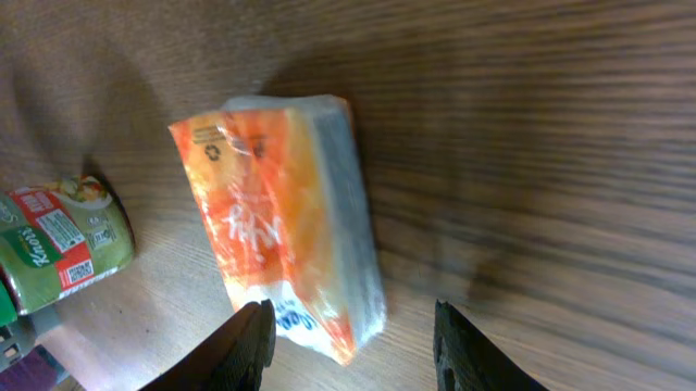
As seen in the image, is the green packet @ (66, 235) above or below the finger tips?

above

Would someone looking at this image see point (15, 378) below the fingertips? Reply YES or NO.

YES

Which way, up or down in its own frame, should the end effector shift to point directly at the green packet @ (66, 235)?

down

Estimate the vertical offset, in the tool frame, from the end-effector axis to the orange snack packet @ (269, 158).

up 1.7 inches

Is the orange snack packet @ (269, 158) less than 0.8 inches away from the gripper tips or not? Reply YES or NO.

NO

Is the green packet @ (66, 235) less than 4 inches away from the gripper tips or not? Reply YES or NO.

NO

